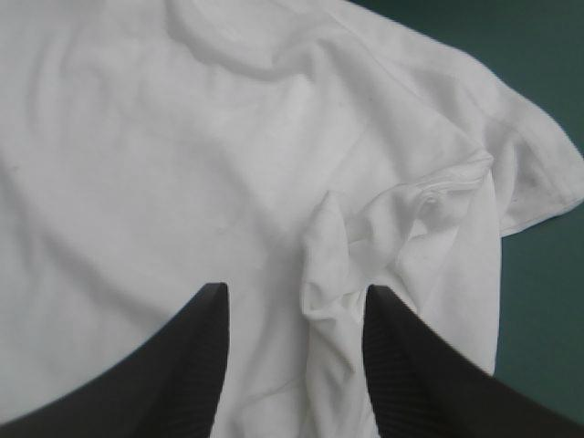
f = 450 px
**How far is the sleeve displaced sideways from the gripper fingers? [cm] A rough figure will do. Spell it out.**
Fourteen centimetres to the right.

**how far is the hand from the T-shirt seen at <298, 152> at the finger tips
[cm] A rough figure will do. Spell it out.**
Seventeen centimetres.

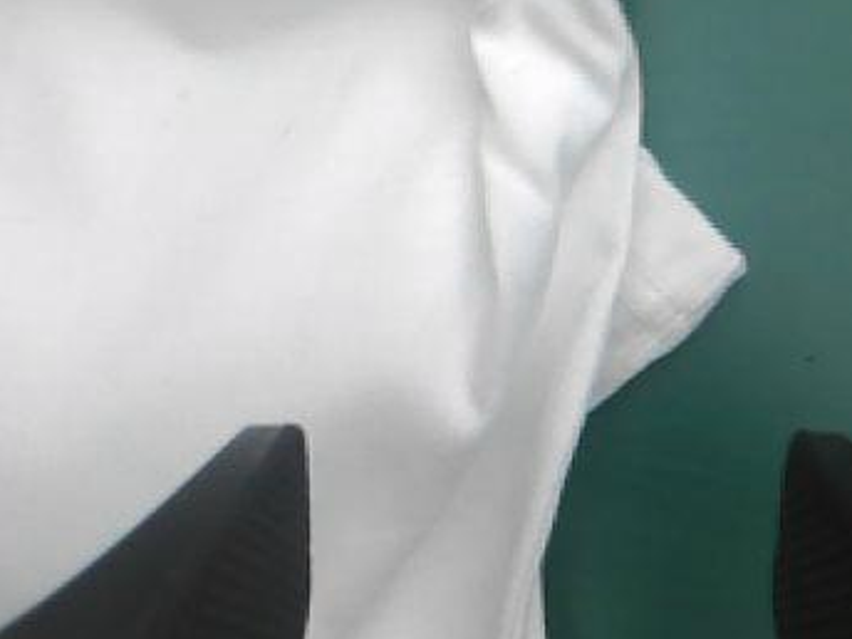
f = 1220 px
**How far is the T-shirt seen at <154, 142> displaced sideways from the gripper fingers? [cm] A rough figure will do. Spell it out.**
Eight centimetres to the left.

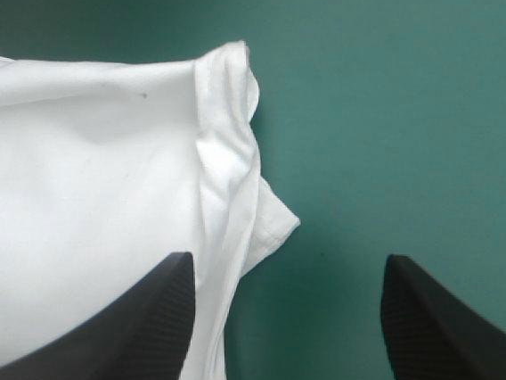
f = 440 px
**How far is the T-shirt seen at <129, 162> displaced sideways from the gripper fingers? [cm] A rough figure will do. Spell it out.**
Eight centimetres to the left.

